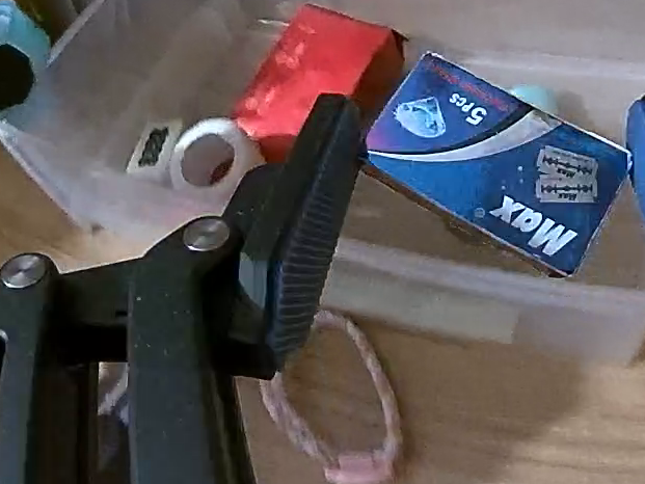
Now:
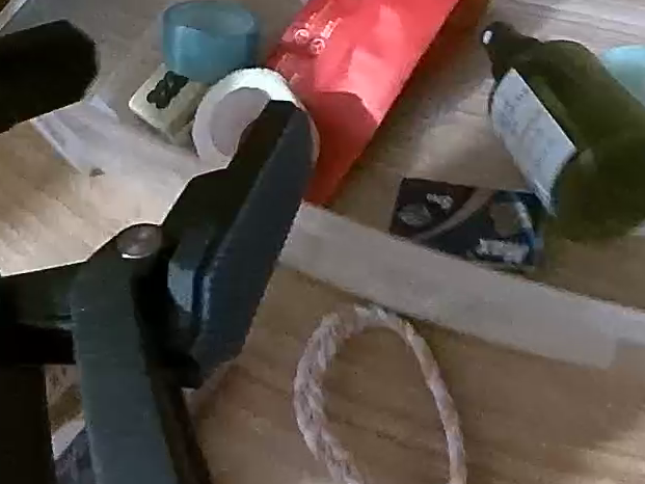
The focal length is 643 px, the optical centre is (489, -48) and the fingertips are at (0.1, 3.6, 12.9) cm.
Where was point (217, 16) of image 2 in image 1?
[185, 93]
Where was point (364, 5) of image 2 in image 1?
[297, 74]
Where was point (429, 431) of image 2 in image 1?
[370, 406]
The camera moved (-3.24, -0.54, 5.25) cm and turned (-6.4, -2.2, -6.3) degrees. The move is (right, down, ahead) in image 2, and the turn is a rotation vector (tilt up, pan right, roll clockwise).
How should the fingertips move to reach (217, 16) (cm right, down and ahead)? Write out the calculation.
In image 1: (185, 93)
Lens distortion: too large to triangulate
Depth by eye ≈ 23.5 cm
Right of the camera ≈ -10.6 cm
Down from the camera ≈ 2.5 cm
From the fingertips = (right, down, depth) − fingertips = (-10.6, 2.5, 23.5) − (0.1, 3.6, 12.9) = (-10.7, -1.1, 10.6) cm
Would the fingertips close on that exact spot? no
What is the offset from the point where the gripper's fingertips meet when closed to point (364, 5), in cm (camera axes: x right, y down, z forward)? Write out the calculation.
In image 1: (297, 74)
Lens distortion: too large to triangulate
Depth by eye ≈ 23.8 cm
Right of the camera = (x − centre x) × depth / focal length = (364 − 489) × 23.8 / 643 = -4.6 cm
Down from the camera = (y − centre y) × depth / focal length = (5 − (-48)) × 23.8 / 643 = 2.0 cm
From the fingertips = (right, down, depth) − fingertips = (-4.6, 2.0, 23.8) − (0.1, 3.6, 12.9) = (-4.7, -1.6, 10.9) cm
Would the fingertips close on that exact spot? no
